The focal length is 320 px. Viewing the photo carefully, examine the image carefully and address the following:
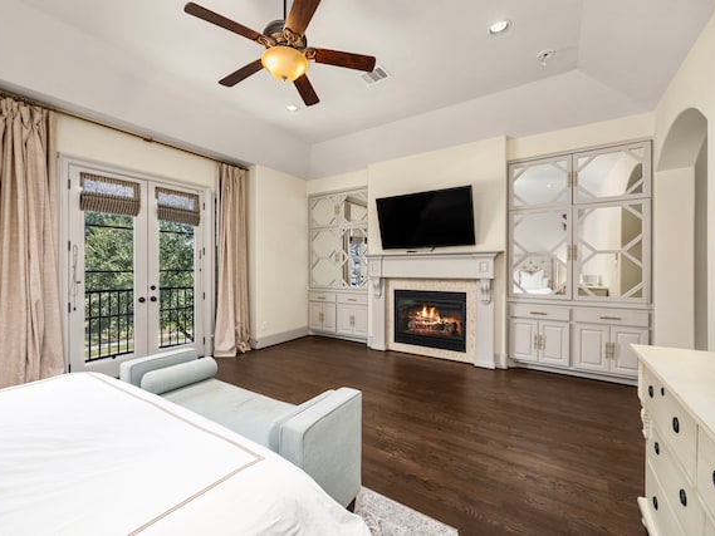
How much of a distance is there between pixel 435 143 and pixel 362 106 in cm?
118

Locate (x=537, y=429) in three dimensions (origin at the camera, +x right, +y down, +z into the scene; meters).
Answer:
(1.40, 1.27, 2.55)

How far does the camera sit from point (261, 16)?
2544mm

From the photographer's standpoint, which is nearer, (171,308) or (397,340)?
(171,308)

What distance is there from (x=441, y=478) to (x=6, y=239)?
13.3 feet

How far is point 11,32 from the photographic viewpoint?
2.38m

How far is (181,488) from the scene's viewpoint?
2.72 feet

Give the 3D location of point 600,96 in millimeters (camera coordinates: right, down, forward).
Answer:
(2561, -1825, 3488)

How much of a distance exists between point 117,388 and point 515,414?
9.61 feet

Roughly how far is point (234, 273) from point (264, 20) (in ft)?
10.5

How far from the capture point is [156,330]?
3996mm

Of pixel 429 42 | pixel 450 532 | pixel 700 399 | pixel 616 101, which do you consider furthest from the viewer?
pixel 616 101

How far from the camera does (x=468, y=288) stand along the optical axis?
445 cm

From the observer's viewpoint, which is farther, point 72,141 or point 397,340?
point 397,340

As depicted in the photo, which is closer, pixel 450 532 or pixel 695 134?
pixel 450 532

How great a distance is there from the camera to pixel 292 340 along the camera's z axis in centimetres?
551

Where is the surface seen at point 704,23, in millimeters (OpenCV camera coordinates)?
(2302, -1631, 2218)

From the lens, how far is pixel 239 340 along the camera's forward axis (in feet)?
15.6

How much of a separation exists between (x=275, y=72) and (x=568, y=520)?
10.1ft

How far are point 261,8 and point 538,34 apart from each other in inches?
92.3

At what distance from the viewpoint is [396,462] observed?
2.10 m

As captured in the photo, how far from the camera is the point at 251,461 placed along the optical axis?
3.16 ft

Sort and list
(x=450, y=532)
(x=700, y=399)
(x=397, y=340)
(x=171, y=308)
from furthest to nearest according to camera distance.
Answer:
(x=397, y=340) > (x=171, y=308) > (x=450, y=532) > (x=700, y=399)
